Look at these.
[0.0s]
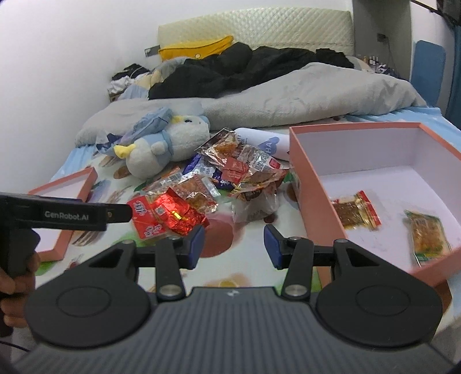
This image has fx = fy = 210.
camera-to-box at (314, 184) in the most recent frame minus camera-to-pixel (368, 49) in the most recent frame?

Approximately -1.254 m.

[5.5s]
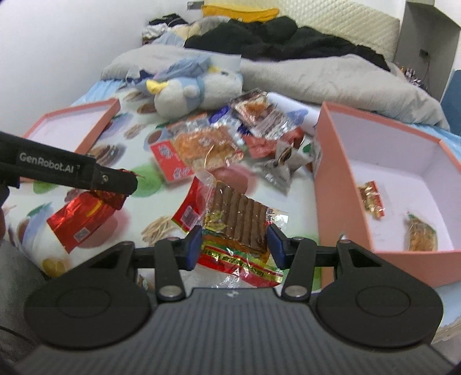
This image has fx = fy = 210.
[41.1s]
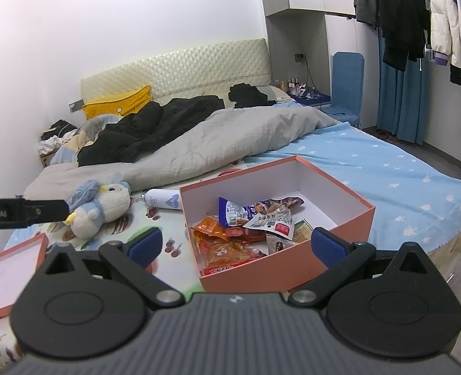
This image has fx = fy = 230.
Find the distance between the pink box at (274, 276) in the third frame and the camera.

Approximately 0.350 m.

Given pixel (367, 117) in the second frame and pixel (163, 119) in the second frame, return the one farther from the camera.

Pixel (163, 119) in the second frame.

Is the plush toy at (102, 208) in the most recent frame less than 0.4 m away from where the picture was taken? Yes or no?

No.

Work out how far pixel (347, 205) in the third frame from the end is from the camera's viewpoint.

Approximately 0.340 m.

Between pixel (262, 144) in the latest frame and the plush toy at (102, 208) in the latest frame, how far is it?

Approximately 0.612 m.

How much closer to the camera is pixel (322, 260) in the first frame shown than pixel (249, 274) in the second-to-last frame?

0.051 m.

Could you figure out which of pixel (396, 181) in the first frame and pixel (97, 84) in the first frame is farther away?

Pixel (97, 84) in the first frame.

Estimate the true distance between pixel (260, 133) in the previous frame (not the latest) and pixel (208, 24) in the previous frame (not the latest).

Approximately 1.216 m.

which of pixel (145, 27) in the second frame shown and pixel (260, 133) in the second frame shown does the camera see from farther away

Pixel (145, 27) in the second frame shown.

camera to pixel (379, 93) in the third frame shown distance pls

Approximately 2.017 m.

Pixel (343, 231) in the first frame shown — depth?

Approximately 0.166 m.

